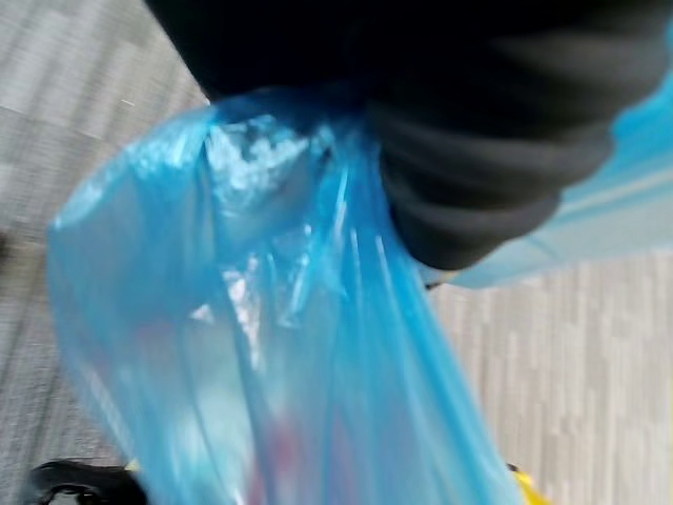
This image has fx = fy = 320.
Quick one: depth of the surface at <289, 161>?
That's 8.9 centimetres.
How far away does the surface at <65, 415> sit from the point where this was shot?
45.4 centimetres.
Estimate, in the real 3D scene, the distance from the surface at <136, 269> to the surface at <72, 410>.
I'd say 51.1 centimetres.
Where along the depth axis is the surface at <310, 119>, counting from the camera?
Roughly 8.2 centimetres.
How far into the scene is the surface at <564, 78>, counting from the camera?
About 3.7 centimetres.
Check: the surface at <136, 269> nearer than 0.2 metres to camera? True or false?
True
